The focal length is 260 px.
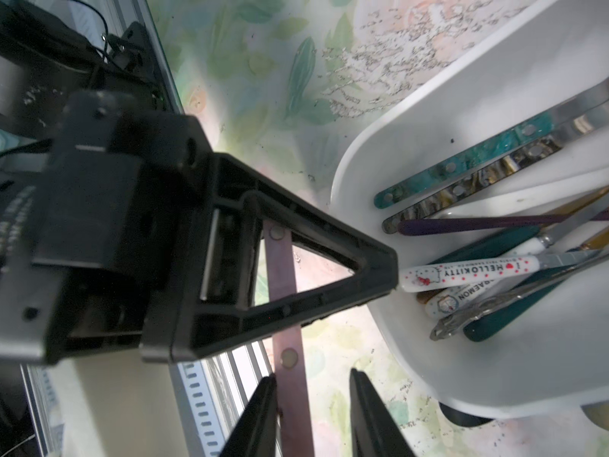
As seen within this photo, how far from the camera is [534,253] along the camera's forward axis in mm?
158

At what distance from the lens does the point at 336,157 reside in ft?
0.739

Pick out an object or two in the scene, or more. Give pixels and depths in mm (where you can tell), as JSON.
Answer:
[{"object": "spoon", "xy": [288, 340]}, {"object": "storage box", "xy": [533, 367], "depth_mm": 151}]

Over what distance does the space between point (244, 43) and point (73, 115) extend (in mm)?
231

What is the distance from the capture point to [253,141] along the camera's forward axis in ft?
0.852

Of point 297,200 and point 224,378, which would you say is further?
point 224,378

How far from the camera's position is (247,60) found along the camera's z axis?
0.850ft

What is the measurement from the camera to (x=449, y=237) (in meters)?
0.188

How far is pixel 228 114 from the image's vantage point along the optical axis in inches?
10.70

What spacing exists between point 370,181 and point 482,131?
0.271ft

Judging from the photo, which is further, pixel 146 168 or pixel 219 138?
pixel 219 138

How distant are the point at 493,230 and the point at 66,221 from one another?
21.9 centimetres

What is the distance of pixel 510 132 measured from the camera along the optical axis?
168 millimetres

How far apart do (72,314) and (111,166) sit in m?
0.037

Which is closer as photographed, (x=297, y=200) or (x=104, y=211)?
(x=104, y=211)

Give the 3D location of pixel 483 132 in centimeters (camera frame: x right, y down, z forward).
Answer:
(12.6, -6.3, 18.0)

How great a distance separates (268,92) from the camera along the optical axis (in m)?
0.250

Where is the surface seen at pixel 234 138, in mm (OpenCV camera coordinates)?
(-72, -87, 269)
